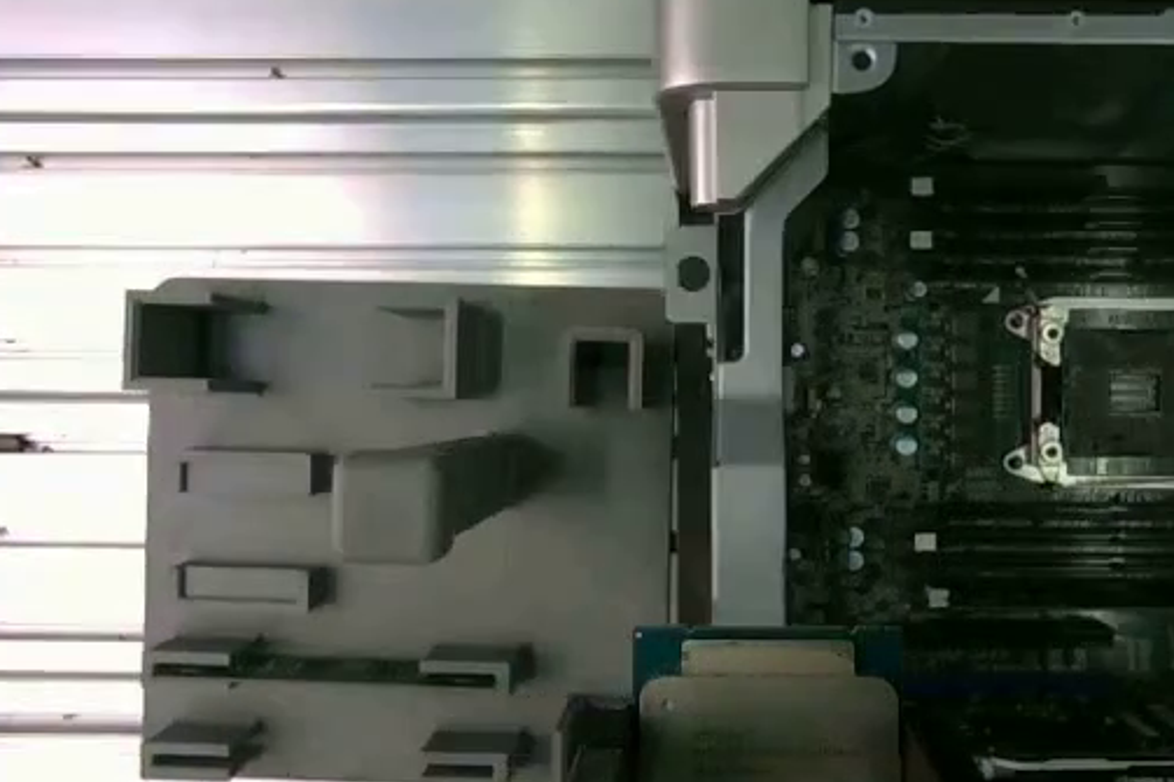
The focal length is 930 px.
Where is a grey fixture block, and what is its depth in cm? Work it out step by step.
Location: (299, 589)
Edge pixels: (177, 579), (326, 590)
Size in pixels = √((326 - 177)² + (590 - 579)²) = 149 px
Actual size ≈ 5.9 cm
Depth = focal length · actual size / size in pixels = 930 · 5.9 / 149 = 36.8 cm
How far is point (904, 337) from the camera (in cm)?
36.0
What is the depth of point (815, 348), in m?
0.368
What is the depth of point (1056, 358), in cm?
36.4
